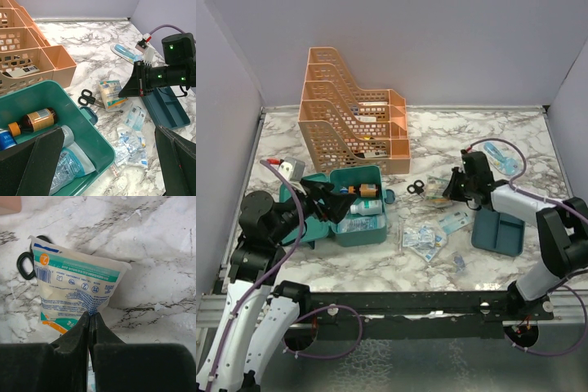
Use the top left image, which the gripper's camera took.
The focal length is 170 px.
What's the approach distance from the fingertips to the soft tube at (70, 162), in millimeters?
69 millimeters
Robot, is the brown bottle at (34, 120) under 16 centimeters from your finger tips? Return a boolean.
false
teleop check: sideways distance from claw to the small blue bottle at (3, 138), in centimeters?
22.2 centimeters left
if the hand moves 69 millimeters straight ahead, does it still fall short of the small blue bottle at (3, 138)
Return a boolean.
true
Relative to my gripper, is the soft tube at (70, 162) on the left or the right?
left
